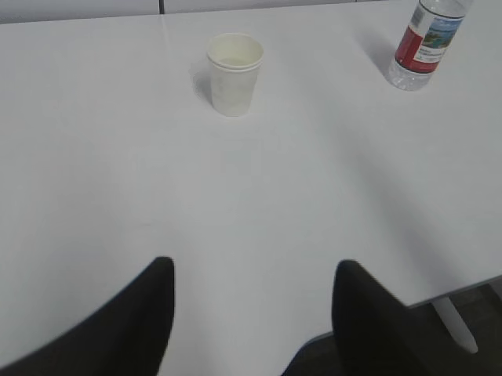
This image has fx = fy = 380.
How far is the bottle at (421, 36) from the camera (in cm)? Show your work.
Physical size ≈ 5.9 cm
Opposite edges: (407, 29), (446, 49)
Apparent size = √((446 − 407)² + (49 − 29)²) = 44 px
Distance = focal length × physical size ÷ apparent size = 380 × 5.9 ÷ 44 = 51.0 cm
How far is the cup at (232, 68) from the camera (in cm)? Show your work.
Physical size ≈ 10.2 cm
Opposite edges: (223, 114), (239, 34)
Apparent size = √((239 − 223)² + (114 − 34)²) = 82 px
Distance = focal length × physical size ÷ apparent size = 380 × 10.2 ÷ 82 = 47.3 cm
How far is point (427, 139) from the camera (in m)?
0.513
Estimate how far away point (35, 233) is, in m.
0.370
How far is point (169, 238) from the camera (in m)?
0.380
